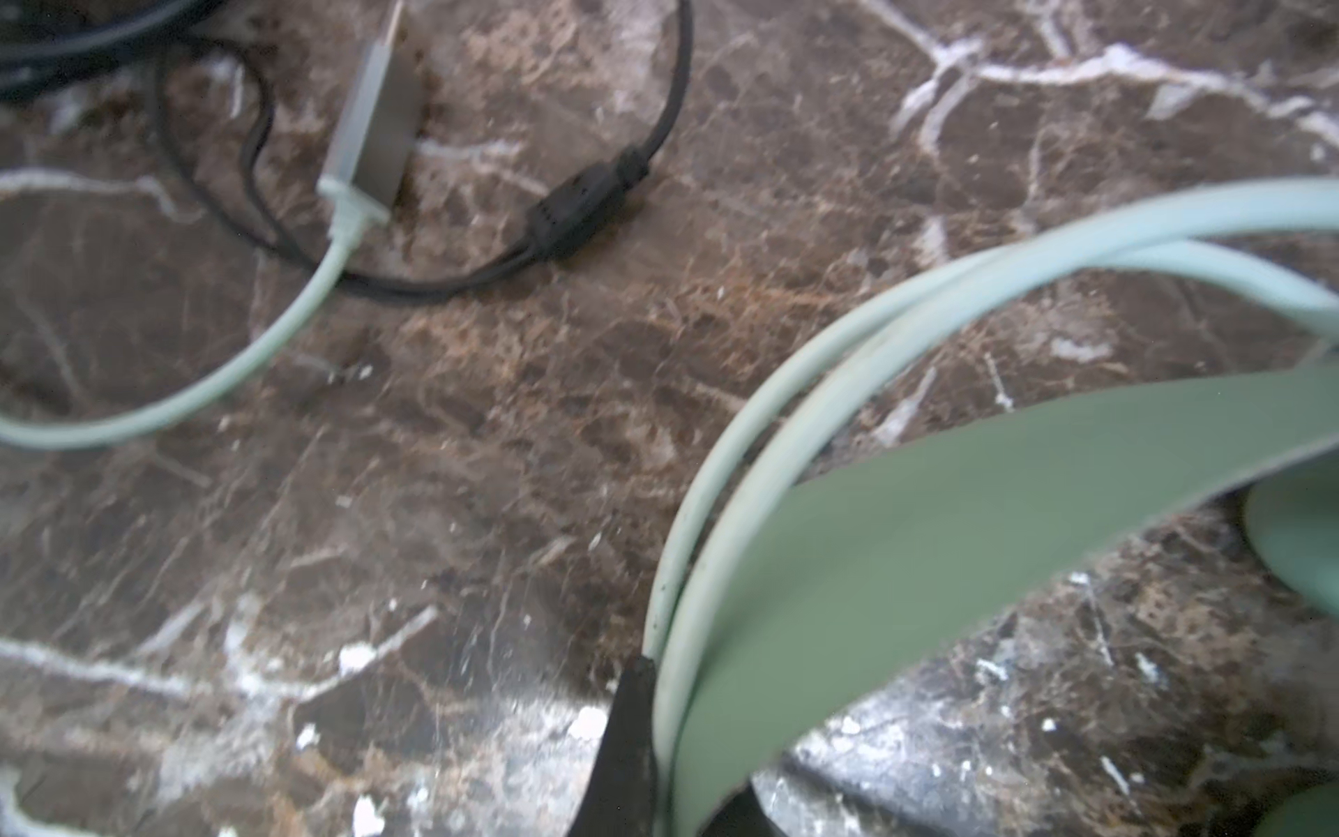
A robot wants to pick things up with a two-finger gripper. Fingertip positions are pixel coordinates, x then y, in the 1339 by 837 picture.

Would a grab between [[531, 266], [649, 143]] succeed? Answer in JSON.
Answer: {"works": false, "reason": "too_narrow"}

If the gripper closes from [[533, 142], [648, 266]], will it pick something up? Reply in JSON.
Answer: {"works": true}

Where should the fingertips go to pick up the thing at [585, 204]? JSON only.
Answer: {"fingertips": [[538, 157], [625, 271]]}

